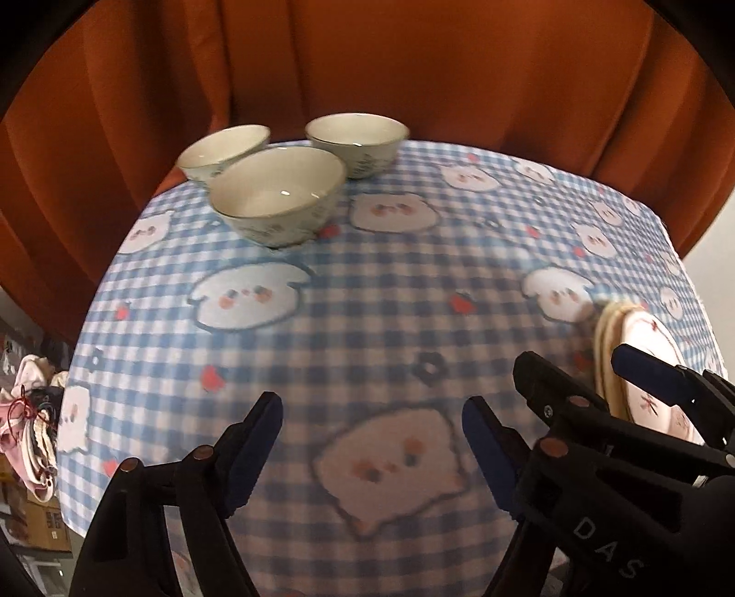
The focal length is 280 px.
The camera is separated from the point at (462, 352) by 0.22 m.
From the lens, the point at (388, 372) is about 0.21 m away.
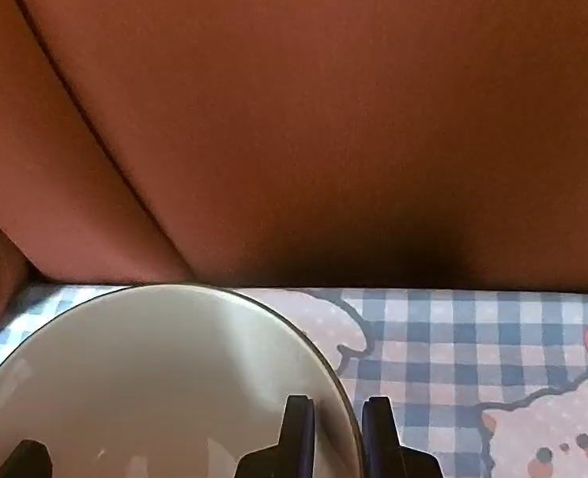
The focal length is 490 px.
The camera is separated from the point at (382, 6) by 0.17 m.
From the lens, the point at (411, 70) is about 0.20 m away.
